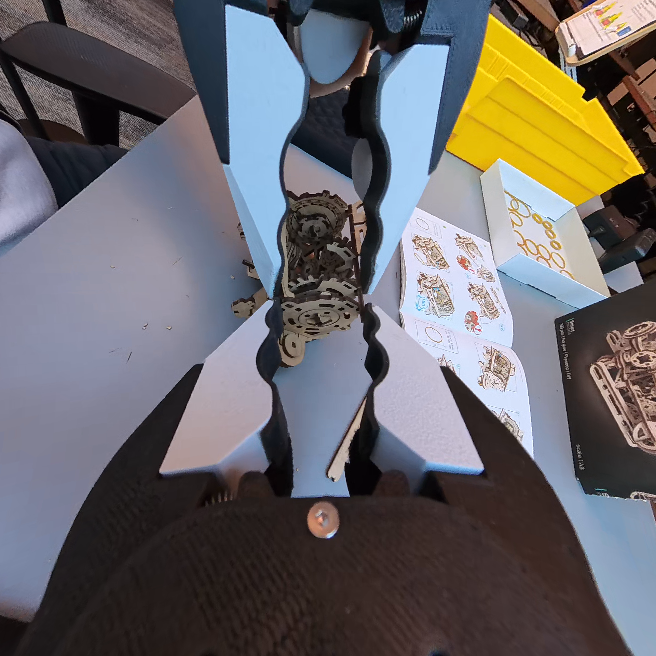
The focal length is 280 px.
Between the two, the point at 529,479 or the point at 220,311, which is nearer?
the point at 529,479

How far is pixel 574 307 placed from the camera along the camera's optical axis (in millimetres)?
387

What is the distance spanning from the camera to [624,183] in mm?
1945

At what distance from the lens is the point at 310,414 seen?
0.188 m

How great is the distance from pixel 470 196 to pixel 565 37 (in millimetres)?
958

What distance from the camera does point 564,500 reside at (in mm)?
244

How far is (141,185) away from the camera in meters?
0.206

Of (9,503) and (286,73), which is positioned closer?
(286,73)

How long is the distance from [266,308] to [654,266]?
350.8 cm

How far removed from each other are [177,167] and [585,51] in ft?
3.887

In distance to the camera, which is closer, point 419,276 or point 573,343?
point 419,276

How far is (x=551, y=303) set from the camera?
366 mm

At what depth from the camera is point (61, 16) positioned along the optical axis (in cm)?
54.4

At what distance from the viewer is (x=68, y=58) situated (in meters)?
0.347

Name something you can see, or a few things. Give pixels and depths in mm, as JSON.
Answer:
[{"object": "black kit box", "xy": [614, 390], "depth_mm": 261}, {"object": "open instruction booklet", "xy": [458, 284], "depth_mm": 290}, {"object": "flat wooden stick", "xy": [346, 447], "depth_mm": 186}, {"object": "dark chair", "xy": [89, 71], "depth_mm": 349}, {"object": "grey table", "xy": [106, 284], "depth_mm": 170}]

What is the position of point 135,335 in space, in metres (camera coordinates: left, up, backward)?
(0.116, -0.004, -0.166)

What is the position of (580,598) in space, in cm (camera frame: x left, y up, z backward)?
(-4.1, -4.3, -4.4)

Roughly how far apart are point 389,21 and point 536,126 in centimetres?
41.9
